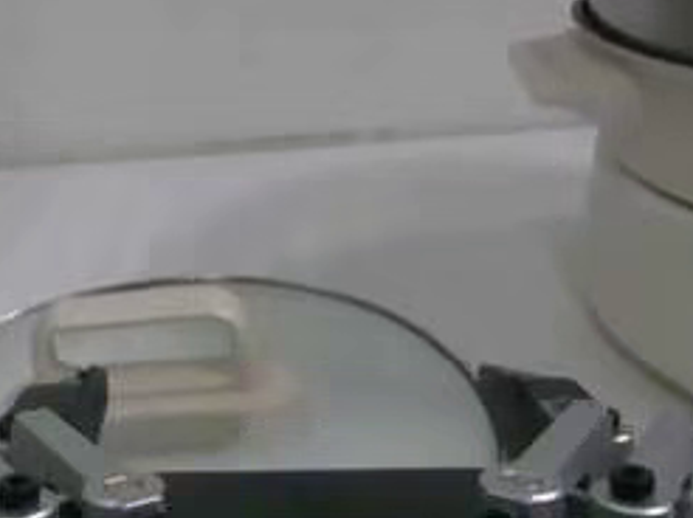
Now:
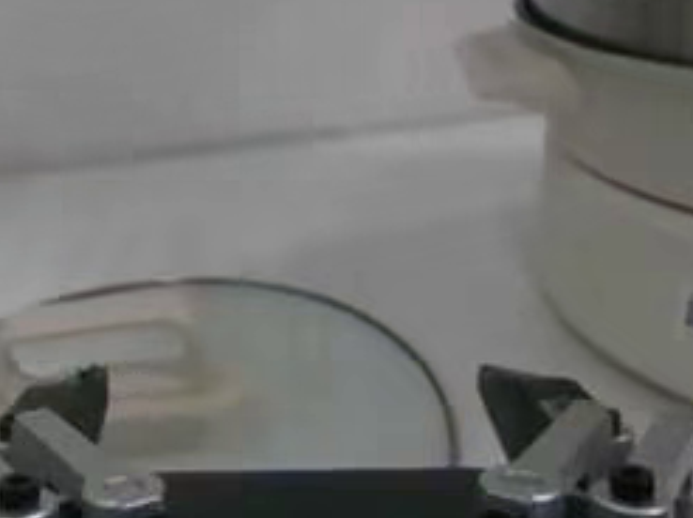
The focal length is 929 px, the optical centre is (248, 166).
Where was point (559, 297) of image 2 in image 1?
[605, 311]
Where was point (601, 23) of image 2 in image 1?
[666, 33]
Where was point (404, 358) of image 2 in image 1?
[444, 366]
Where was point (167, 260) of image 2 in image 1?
[202, 257]
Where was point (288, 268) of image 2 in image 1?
[325, 270]
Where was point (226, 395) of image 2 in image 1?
[267, 395]
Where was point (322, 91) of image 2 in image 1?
[360, 94]
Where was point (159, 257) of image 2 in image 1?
[193, 253]
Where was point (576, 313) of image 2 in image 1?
[622, 328]
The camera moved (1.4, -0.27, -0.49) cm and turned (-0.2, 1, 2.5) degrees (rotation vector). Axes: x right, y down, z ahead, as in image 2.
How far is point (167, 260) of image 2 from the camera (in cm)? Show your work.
In image 1: (202, 257)
Lens distortion: small
Corrected for the turn = (202, 257) rotated by (0.2, -1, -2.5) degrees = (190, 256)
Shift in x = 190 − 167 = 23 px
Pixels from centre = 190 − 248 = -58 px
Depth = (focal length × move right − pixels from centre × move ahead) / shift = (929 × 1.4 − (-58) × (-0.49)) / 23 = (1300.6 − 28.42) / 23 = 1272.18 / 23 = 55.3 cm
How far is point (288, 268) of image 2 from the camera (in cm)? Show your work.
In image 1: (325, 270)
Lens distortion: small
Corrected for the turn = (325, 270) rotated by (0.2, -1, -2.5) degrees = (313, 263)
Shift in x = 313 − 288 = 25 px
Pixels from centre = 313 − 248 = 65 px
Depth = (focal length × move right − pixels from centre × move ahead) / shift = (929 × 1.4 − 65 × (-0.49)) / 25 = (1300.6 − (-31.85)) / 25 = 1332.45 / 25 = 53.3 cm
